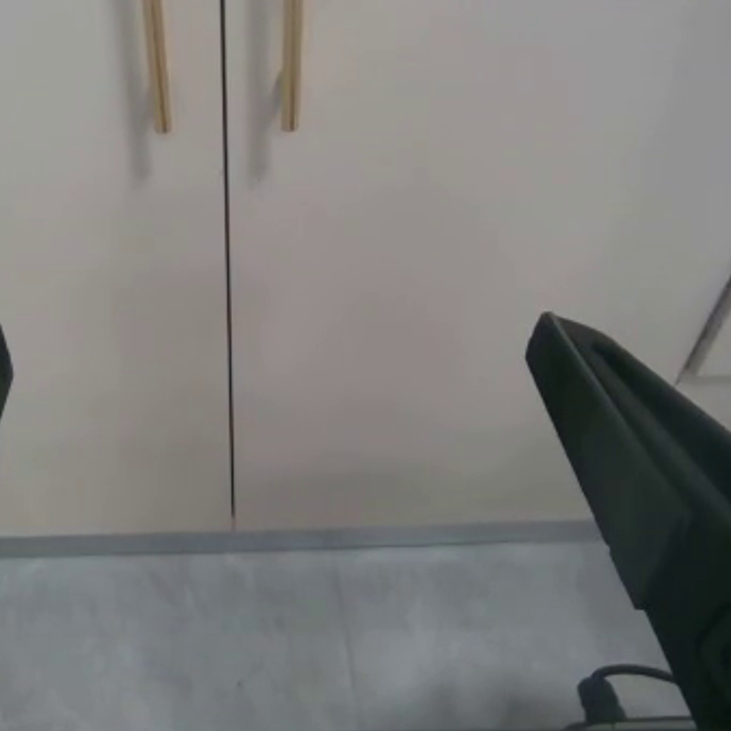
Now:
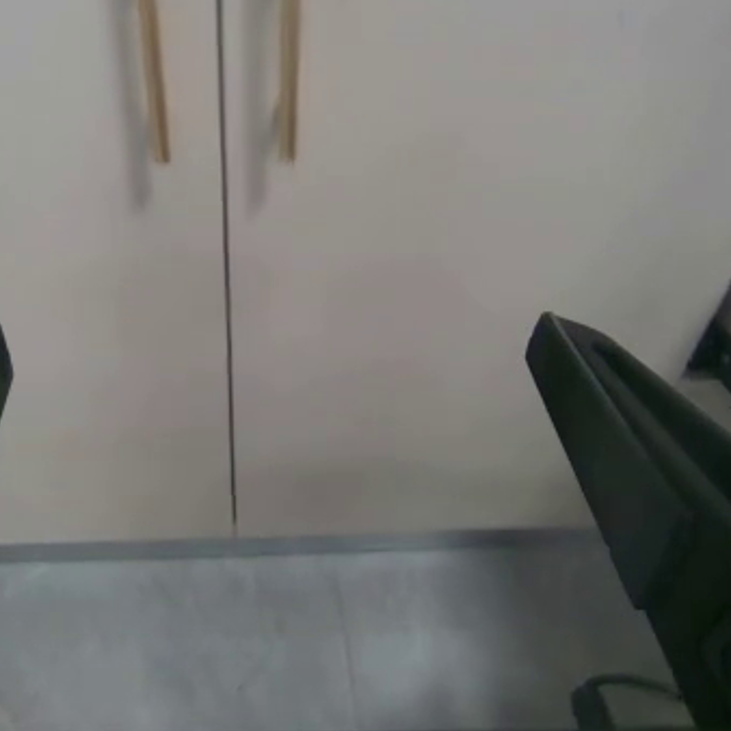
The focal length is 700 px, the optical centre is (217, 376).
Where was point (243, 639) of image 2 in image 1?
[242, 635]
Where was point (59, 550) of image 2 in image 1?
[56, 545]
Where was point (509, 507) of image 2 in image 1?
[513, 500]
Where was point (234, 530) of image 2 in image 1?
[233, 525]
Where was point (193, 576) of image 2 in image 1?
[192, 572]
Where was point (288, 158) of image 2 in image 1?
[290, 130]
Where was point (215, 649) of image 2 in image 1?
[214, 646]
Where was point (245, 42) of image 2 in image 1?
[247, 11]
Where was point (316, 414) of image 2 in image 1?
[318, 401]
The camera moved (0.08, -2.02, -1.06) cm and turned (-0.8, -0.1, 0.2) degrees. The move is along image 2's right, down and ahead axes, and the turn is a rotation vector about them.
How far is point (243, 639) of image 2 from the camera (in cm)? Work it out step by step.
In image 1: (242, 635)
Lens distortion: small
Without the rotation = (242, 635) rotated by (0.8, 0.1, -0.2) degrees = (244, 624)
Disparity in y = 624 - 639 = -15 px
Pixels from centre = 624 - 376 = 248 px
Depth = (focal length * move down - pixels from centre * move ahead) / disparity = (700 * (-2.02) - 248 * (-1.06)) / (-15) = (-1414 - (-262.88)) / (-15) = -1151.12 / (-15) = 76.7 cm
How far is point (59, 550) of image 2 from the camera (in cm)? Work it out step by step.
In image 1: (56, 545)
Lens distortion: small
Without the rotation = (56, 545) rotated by (0.8, 0.1, -0.2) degrees = (58, 535)
Disparity in y = 535 - 550 = -15 px
Pixels from centre = 535 - 376 = 159 px
Depth = (focal length * move down - pixels from centre * move ahead) / disparity = (700 * (-2.02) - 159 * (-1.06)) / (-15) = (-1414 - (-168.54)) / (-15) = -1245.46 / (-15) = 83.0 cm
